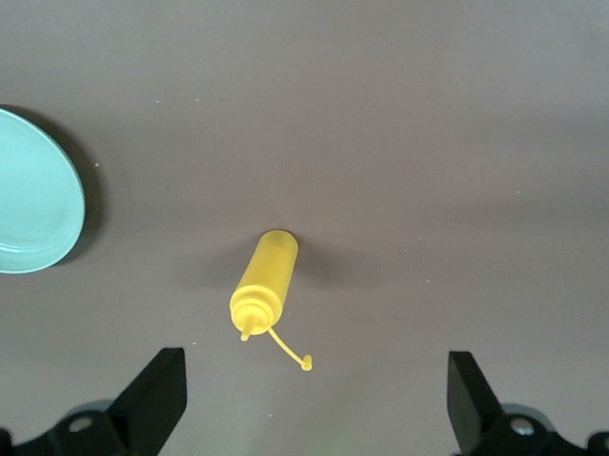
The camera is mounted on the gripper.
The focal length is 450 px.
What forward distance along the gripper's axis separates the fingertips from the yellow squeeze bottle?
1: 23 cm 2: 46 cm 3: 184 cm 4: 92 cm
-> 1
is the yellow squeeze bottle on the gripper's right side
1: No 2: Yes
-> 1
